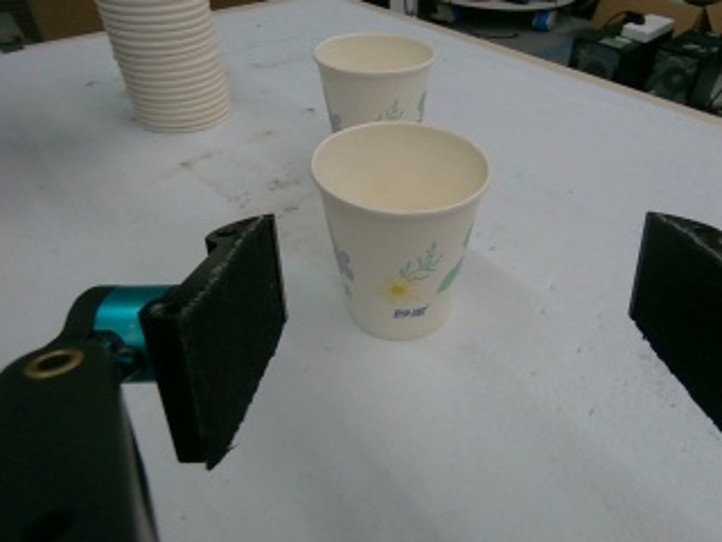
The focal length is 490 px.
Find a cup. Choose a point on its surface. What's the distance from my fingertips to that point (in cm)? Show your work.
Where the fingertips would meet: at (457, 308), depth ≈ 11.2 cm
Cup: at (400, 175), depth ≈ 23.1 cm
Ahead = object depth − fingertip depth = 23.1 − 11.2 = 11.9 cm
Right of the fingertips ≈ -1.7 cm
Down from the fingertips ≈ -5.4 cm
Straight-line distance = √(ahead² + right² + down²) = √(11.9² + (-1.7)² + (-5.4)²) = 13.2 cm
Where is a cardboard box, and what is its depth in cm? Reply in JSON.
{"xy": [720, 21], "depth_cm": 215.9}
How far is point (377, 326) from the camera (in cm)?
22.6
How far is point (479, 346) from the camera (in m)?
0.230
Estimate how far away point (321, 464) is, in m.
0.185
